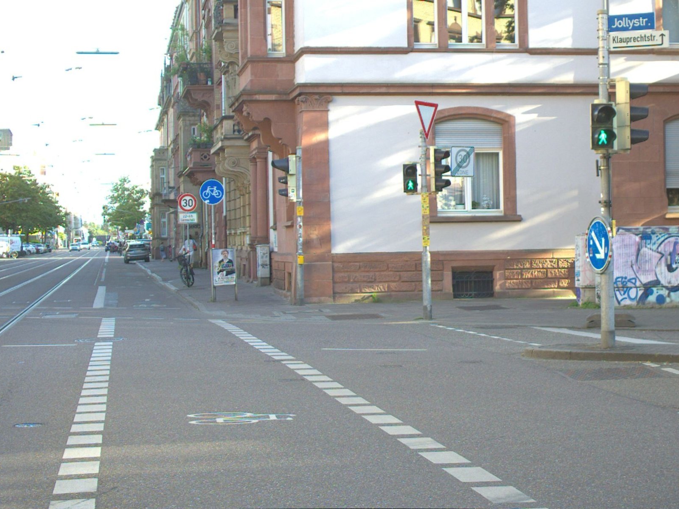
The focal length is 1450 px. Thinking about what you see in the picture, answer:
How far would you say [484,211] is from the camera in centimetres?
3329

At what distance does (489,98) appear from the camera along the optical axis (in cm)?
3296

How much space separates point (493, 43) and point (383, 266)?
5.72 metres

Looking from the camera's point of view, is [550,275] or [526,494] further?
[550,275]

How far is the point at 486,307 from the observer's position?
98.8 feet

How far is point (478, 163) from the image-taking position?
28.1 m

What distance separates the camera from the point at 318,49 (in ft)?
106

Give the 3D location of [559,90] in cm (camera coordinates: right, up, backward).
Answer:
(501, 372, -3303)

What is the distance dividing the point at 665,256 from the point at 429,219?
5922 mm

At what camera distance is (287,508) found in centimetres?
798

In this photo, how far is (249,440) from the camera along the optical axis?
10739 mm

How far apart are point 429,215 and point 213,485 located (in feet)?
79.5

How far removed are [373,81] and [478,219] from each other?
3.88 m

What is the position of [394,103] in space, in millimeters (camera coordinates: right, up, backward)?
(1238, 3371, -32646)

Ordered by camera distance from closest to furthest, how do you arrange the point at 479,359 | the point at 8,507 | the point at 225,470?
the point at 8,507 → the point at 225,470 → the point at 479,359

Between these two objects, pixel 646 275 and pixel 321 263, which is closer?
pixel 646 275

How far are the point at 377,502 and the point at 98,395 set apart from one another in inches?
247

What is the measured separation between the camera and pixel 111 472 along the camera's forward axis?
9236mm

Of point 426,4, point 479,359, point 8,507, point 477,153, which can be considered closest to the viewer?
point 8,507

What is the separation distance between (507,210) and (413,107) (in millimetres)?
3218

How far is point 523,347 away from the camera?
1980 cm

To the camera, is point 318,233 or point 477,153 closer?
point 477,153

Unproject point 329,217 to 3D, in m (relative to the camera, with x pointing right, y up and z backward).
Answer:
(-0.21, 0.81, -32.35)
